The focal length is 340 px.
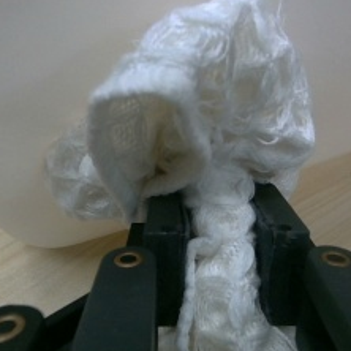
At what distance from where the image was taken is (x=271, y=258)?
76 millimetres

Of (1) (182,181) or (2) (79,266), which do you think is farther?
(2) (79,266)

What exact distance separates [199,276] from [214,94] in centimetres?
4.1

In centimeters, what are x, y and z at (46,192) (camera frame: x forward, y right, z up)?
(11.2, -4.2, -0.5)

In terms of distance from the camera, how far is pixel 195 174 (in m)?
0.087

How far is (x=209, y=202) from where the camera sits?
8.7 centimetres

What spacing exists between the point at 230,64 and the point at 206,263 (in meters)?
0.045

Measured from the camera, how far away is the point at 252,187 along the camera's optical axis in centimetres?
9.2

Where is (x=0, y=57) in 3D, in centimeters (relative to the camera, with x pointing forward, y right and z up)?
(7.2, -3.6, 2.4)

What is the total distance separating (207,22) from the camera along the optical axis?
7.5cm

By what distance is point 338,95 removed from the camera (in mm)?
151

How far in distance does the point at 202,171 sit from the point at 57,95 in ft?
0.130

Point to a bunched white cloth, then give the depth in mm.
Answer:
(212,109), 78 mm

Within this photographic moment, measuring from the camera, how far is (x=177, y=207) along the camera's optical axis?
0.285 ft

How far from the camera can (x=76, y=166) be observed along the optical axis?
3.61 inches

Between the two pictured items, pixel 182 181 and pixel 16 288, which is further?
pixel 16 288

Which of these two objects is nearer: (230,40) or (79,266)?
(230,40)
